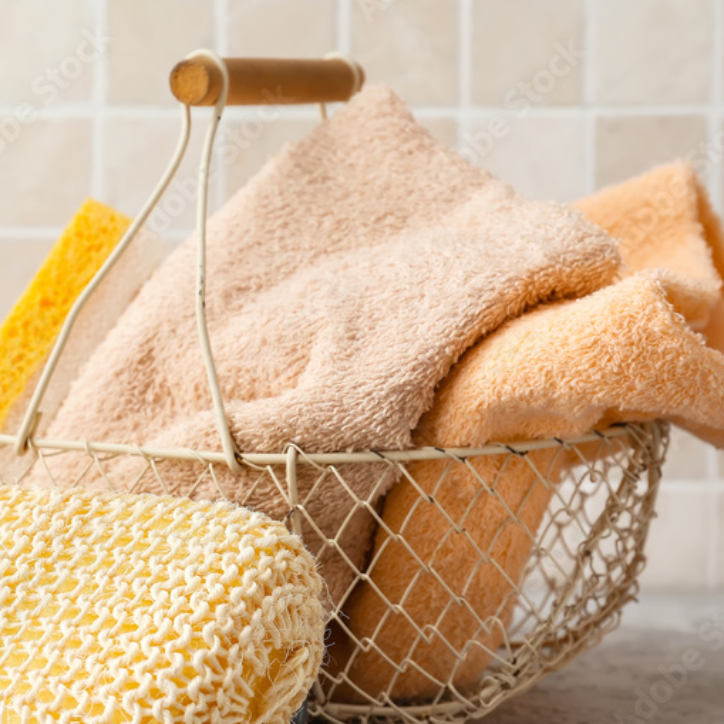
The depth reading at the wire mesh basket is 66.3 cm.
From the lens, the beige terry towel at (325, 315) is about 66.6 cm away.
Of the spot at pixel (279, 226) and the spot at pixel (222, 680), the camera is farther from the spot at pixel (279, 226).
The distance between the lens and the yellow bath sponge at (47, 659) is 59.6 cm.
